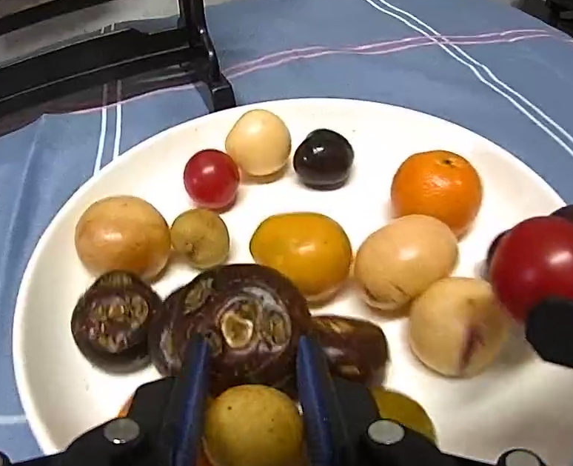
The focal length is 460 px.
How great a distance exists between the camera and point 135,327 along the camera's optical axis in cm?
16.5

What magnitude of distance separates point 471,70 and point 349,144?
183 millimetres

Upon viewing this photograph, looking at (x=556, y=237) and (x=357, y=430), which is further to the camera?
(x=556, y=237)

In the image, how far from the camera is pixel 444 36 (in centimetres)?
39.9

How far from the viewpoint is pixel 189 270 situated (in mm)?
212

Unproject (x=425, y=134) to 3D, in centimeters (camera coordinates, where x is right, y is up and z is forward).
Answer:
(8.2, 5.7, 25.5)

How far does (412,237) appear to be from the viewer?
17.2 centimetres

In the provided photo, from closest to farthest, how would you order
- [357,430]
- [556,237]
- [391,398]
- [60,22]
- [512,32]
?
[357,430] < [556,237] < [391,398] < [512,32] < [60,22]

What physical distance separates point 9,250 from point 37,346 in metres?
0.100

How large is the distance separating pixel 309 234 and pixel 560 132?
232mm

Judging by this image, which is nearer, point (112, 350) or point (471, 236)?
point (112, 350)

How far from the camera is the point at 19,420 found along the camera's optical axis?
15.7 centimetres

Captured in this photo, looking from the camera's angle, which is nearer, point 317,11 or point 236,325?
point 236,325

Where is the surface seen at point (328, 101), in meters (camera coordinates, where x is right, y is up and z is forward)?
(0.026, 0.081, 0.272)

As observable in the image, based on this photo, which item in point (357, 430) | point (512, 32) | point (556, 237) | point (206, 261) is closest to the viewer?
point (357, 430)

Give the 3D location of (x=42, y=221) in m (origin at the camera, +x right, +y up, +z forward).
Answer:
(-0.147, 0.007, 0.247)

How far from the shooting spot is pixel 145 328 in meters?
0.166

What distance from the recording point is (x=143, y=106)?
1.170 feet

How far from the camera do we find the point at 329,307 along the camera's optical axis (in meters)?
0.195

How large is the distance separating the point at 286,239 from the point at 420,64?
0.259 m

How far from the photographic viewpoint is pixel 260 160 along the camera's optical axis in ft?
0.811

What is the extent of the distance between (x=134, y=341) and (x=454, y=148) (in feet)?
0.644

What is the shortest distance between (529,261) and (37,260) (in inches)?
7.53
